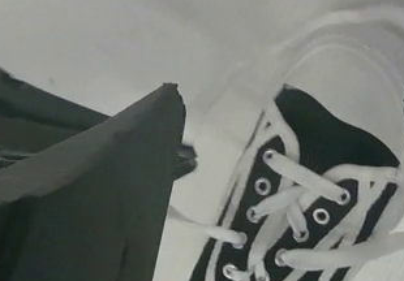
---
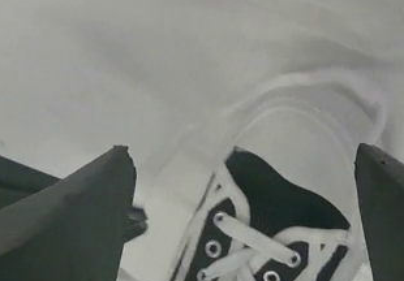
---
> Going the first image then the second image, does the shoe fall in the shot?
yes
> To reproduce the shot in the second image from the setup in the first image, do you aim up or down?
up
